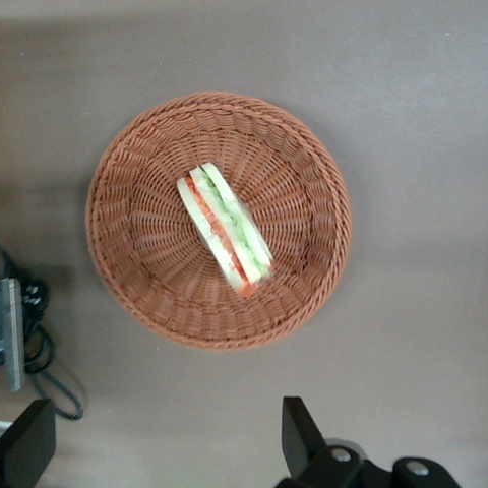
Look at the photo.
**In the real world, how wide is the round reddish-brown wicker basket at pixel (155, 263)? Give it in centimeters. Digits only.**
29.0

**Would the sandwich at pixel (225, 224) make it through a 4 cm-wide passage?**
nope

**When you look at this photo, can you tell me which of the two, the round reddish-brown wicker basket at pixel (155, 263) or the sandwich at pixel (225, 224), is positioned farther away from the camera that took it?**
round reddish-brown wicker basket

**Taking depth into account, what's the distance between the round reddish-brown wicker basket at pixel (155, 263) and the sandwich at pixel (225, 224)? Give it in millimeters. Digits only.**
143

